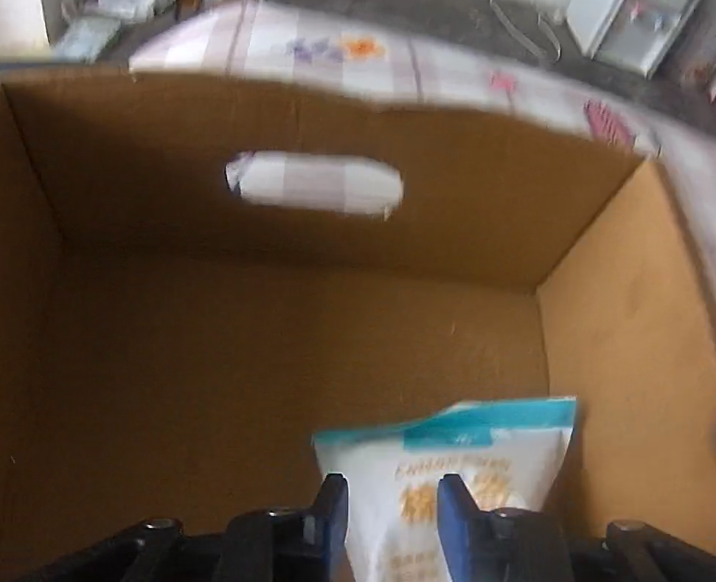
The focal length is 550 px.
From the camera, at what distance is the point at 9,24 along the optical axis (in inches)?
41.64

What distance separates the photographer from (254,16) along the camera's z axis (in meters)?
0.449

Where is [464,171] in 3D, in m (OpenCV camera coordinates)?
(0.048, -0.055, 0.245)

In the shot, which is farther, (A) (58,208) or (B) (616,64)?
(B) (616,64)

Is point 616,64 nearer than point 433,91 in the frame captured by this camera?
No

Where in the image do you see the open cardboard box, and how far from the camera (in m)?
[314, 240], 0.280 m

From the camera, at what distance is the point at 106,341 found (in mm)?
249

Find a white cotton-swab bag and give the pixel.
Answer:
(414,539)

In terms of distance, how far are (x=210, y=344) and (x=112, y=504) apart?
88 millimetres

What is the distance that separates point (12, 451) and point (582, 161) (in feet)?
0.941

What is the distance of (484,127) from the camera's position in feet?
0.742

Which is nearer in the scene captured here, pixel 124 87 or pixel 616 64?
pixel 124 87

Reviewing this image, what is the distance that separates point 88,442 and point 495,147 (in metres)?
0.223

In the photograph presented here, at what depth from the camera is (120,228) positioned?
26.6 centimetres

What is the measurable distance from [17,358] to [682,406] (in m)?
0.277

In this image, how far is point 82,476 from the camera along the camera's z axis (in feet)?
0.698

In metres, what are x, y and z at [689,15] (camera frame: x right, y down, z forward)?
(0.950, -0.856, 1.274)

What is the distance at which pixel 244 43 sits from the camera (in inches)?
16.56

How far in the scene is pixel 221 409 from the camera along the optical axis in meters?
0.241
